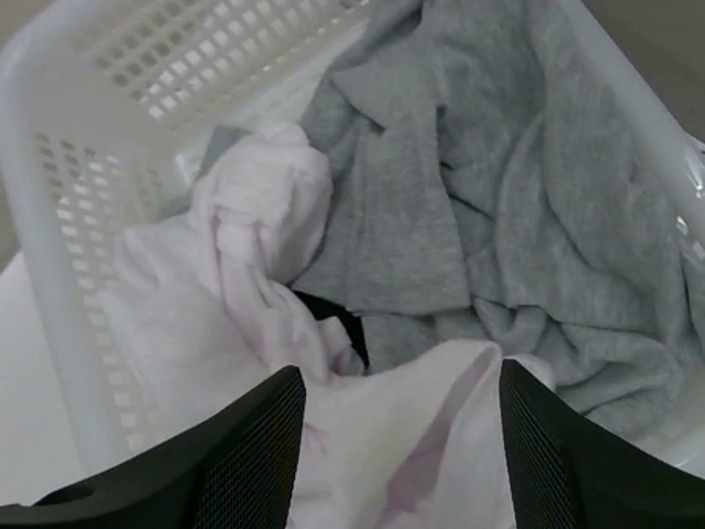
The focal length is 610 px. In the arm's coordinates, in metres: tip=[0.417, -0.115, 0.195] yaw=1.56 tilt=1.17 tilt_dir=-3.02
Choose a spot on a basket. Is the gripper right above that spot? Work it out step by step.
Basket: pixel (212, 22)
Spot straight below the gripper: (463, 400)
Error right in the image ≈ -0.146 m
Error up in the image ≈ 0.222 m
Image right, in the arm's axes = (cos(yaw), sin(yaw)) = (cos(1.56), sin(1.56)) = (0.011, 1.000)
Image up, in the arm's axes = (-sin(yaw), cos(yaw)) = (-1.000, 0.011)
Move = error right × image right + error up × image up = -0.146 × (0.011, 1.000) + 0.222 × (-1.000, 0.011) = (-0.224, -0.144) m
New position = tip + move = (0.417, -0.115) + (-0.224, -0.144) = (0.193, -0.259) m
Distance to move = √((-0.224)² + (-0.144)²) = 0.266 m
Lined up (within 0.02 m)? 0.266 ≥ 0.02, so no
